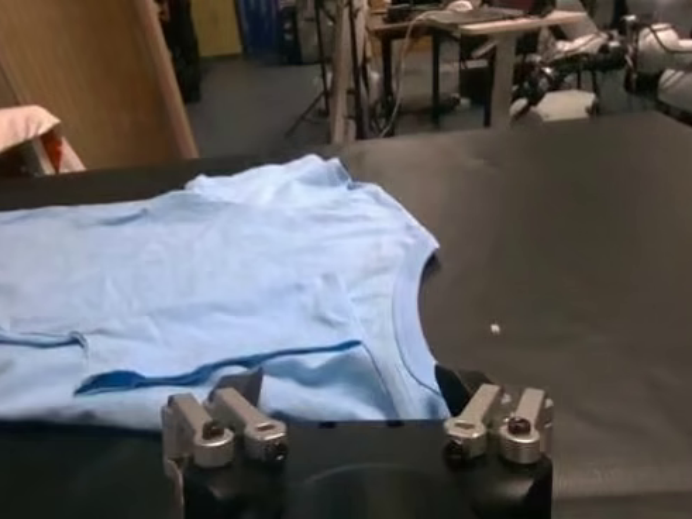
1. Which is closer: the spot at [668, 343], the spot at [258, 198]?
spot at [668, 343]
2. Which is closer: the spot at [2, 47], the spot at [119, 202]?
spot at [119, 202]
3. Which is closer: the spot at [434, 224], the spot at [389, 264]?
spot at [389, 264]
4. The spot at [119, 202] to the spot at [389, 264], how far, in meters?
0.344
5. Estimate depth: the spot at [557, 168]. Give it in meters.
0.479
